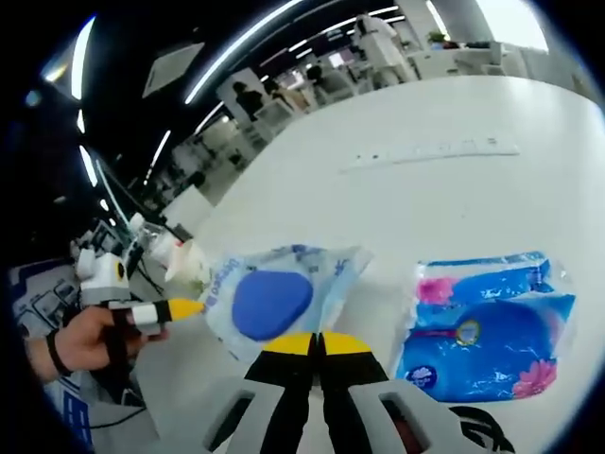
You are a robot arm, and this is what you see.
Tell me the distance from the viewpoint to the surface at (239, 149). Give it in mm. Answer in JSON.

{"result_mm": 3490}

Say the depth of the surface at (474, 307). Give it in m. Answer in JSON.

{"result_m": 0.086}

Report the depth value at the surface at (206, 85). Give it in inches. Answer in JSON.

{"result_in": 116.6}

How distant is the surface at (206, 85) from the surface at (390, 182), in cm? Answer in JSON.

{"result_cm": 481.8}

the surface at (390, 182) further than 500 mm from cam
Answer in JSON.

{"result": false}

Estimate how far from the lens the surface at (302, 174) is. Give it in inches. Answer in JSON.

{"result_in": 15.1}

